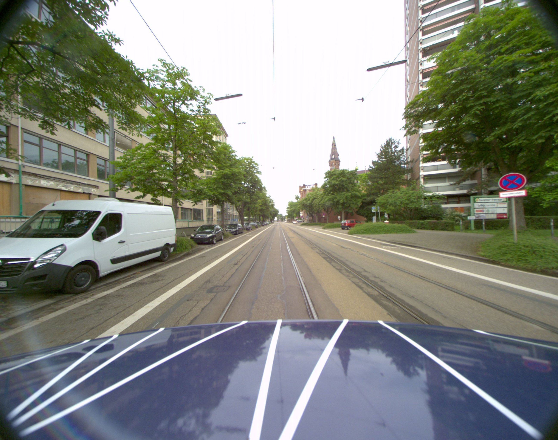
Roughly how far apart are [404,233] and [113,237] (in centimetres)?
2015

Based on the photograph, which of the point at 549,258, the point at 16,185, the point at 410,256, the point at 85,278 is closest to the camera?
the point at 85,278

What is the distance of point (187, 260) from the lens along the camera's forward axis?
365 inches

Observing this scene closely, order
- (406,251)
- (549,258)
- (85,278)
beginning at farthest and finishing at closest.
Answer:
1. (406,251)
2. (549,258)
3. (85,278)

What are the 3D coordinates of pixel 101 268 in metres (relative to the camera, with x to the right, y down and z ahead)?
(-4.88, 1.25, 5.34)

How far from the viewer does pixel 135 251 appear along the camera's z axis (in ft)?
21.8

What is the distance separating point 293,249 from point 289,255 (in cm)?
180

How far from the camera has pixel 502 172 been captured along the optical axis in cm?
922

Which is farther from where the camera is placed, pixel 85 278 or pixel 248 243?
pixel 248 243

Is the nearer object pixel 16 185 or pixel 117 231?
pixel 117 231

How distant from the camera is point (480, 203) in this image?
1620cm

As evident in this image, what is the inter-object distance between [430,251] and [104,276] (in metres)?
13.0

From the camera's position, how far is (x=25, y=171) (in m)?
14.7

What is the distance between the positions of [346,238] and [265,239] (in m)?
7.15

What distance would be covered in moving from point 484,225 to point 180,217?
41.3 metres

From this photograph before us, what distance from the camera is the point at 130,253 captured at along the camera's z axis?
6.43 metres

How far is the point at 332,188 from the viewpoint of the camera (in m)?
33.3

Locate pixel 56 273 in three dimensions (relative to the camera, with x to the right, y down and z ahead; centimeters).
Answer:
(-490, 113, 431)

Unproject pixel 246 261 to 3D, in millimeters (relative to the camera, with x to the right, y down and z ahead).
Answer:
(-1418, 1648, 8214)

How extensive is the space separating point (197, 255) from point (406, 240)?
14.1 m

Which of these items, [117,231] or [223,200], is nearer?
[117,231]

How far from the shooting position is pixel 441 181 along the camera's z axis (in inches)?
1042

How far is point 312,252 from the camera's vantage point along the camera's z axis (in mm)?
9928
